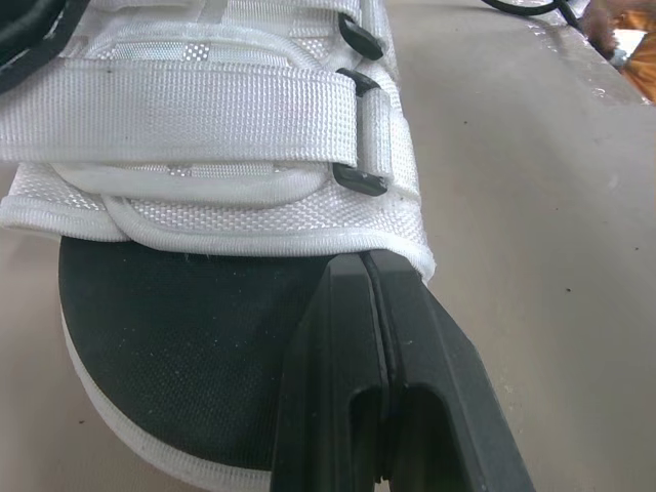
Where along the depth axis is the point at column 386, row 86, counting from the camera? Report lengths in centimeters. Answer: about 10.9cm
camera to the point at column 282, row 277 distance pls
Report lengths in centimeters. Answer: about 9.2cm
How far away does the point at column 640, row 326 sit from the point where this was shot? Report lengths in centimeters. Answer: about 11.6cm
which is nearer, the point at column 591, row 189 or the point at column 60, row 214 Answer: the point at column 60, row 214
Give me the direct distance from the point at column 282, row 277 to the point at column 591, row 189. Report lengths in centimeters. Answer: about 13.5cm
What's the depth of the point at column 583, row 120 in this frame? Report lengths in centimeters. Answer: about 19.3cm
